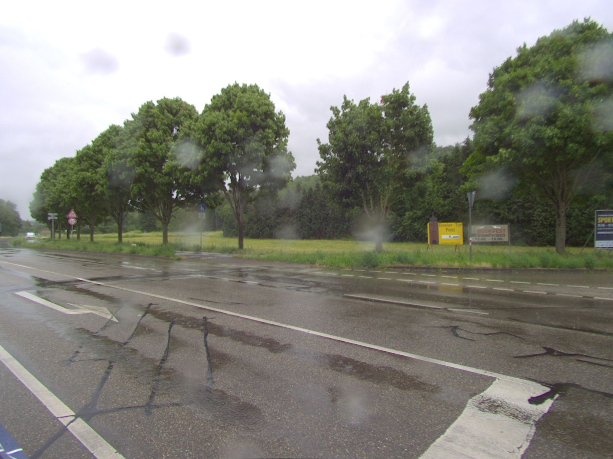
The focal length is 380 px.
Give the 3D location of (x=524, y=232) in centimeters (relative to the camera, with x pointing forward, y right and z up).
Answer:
(3941, 2173, -31)

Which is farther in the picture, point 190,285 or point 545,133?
point 545,133

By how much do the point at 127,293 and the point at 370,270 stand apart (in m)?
9.93

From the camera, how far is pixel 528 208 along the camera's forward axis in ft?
130

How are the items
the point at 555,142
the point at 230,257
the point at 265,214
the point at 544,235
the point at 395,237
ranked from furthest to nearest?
the point at 265,214
the point at 395,237
the point at 544,235
the point at 230,257
the point at 555,142

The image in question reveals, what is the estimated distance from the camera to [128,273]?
532 inches

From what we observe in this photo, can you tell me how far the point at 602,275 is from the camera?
592 inches

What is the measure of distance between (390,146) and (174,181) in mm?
16329

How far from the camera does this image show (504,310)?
75.2ft

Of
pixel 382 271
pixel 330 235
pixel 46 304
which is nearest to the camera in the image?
pixel 46 304

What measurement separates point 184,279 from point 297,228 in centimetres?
4974

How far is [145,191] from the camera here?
3391 centimetres

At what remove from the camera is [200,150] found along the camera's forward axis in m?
22.6

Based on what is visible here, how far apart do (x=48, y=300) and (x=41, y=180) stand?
6293cm

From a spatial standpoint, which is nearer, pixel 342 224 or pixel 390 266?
pixel 390 266

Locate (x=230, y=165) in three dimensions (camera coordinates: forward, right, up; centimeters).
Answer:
(2576, -518, 423)

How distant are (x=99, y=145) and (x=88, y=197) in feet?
18.0

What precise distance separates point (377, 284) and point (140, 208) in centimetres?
2852

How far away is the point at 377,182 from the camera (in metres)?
21.0

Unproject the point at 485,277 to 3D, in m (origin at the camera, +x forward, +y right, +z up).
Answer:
(15.34, 7.00, -1.85)

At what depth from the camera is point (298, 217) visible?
205ft

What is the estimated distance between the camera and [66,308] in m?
31.8

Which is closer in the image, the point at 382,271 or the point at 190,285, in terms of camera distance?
the point at 190,285
